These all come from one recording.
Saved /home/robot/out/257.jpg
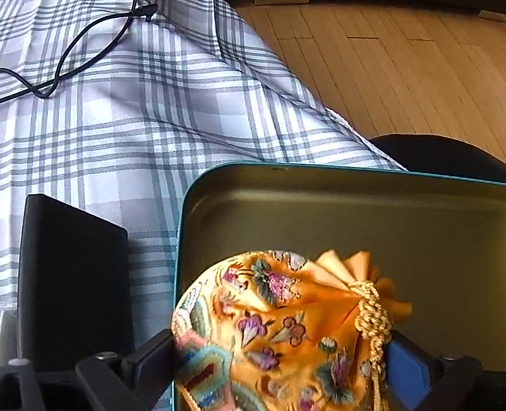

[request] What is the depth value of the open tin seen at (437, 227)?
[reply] Around 28.5cm.
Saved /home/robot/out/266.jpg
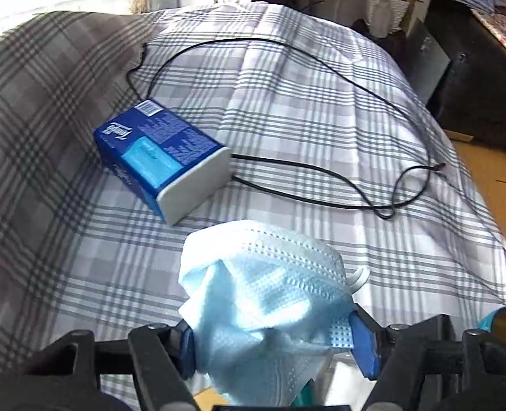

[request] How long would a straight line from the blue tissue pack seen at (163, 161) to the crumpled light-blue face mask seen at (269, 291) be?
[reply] Around 28.1cm.
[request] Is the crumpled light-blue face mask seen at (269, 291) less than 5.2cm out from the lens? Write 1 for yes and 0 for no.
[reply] 0
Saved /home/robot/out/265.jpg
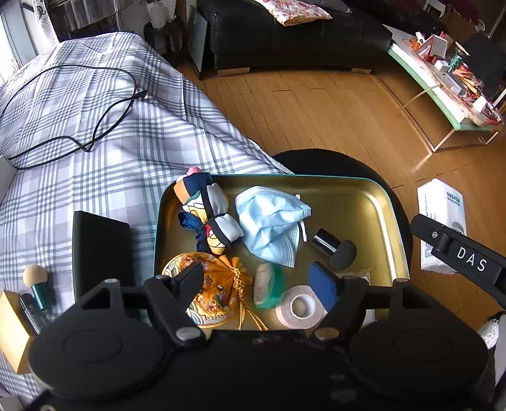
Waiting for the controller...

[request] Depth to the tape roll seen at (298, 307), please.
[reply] Around 23.3cm.
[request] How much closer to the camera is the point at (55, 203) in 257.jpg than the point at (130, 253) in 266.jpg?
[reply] 17.5cm.
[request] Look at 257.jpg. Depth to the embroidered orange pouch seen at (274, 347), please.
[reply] Around 11.6cm.
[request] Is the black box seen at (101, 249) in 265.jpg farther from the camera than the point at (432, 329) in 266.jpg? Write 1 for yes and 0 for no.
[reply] 0
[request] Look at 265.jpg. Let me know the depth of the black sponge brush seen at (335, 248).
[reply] Around 26.3cm.
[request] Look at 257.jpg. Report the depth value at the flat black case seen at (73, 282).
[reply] Around 19.1cm.
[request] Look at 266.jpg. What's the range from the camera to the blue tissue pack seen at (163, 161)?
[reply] Around 37.0cm.
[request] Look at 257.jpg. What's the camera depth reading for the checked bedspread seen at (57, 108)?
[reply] Around 30.2cm.
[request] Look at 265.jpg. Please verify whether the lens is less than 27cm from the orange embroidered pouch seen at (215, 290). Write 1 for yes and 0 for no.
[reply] 1
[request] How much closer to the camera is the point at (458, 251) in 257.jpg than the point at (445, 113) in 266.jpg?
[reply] 70.2cm.
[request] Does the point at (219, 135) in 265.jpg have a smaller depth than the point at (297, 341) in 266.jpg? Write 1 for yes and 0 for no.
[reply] 0
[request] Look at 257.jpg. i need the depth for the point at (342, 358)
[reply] Around 11.5cm.
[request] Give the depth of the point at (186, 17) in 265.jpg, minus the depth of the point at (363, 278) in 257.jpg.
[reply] 70.4cm.
